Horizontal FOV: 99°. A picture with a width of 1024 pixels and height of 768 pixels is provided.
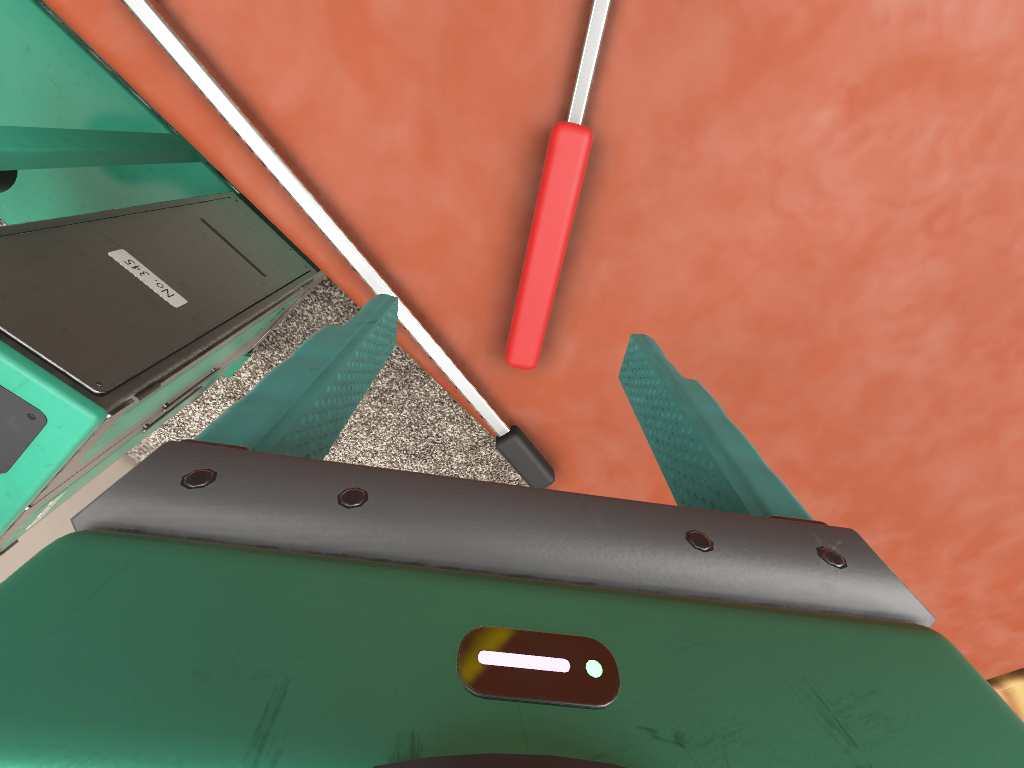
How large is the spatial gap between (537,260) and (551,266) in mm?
11

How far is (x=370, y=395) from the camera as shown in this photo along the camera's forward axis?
4.172 ft

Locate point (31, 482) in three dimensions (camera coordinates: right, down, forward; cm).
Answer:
(-47.2, 9.7, 43.0)

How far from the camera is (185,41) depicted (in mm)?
274

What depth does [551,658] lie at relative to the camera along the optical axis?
51 millimetres

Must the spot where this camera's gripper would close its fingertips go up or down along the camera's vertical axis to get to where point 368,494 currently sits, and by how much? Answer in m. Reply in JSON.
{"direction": "down", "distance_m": 0.040}

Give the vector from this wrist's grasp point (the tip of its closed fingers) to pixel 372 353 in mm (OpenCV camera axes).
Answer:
(-53, 10, -42)

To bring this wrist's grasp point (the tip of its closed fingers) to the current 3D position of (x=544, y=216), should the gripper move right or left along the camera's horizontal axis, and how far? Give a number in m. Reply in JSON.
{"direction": "right", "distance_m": 0.022}

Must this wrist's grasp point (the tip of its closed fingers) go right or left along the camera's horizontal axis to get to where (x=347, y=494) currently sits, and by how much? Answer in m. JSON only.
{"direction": "left", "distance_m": 0.027}

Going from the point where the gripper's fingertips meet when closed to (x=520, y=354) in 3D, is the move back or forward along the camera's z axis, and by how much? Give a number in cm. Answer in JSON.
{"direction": "forward", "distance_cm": 14.6}

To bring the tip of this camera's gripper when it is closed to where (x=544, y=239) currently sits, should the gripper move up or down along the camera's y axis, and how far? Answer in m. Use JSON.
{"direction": "up", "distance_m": 0.081}

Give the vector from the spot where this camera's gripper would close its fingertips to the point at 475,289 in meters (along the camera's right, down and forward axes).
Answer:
(-0.030, -0.055, 0.146)

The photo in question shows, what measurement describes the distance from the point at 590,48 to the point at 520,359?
0.210m

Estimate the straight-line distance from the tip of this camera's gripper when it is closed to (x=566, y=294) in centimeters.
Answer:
16.2

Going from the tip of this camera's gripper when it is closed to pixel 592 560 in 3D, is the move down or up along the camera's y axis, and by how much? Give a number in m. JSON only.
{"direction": "down", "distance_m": 0.049}

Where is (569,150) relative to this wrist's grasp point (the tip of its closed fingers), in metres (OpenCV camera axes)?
(0.037, -0.131, 0.078)

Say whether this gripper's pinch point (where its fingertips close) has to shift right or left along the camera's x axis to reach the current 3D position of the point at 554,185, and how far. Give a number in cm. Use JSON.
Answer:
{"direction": "right", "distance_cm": 2.8}

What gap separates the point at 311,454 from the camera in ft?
0.391

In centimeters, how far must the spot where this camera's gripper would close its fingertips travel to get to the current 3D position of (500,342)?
16.8
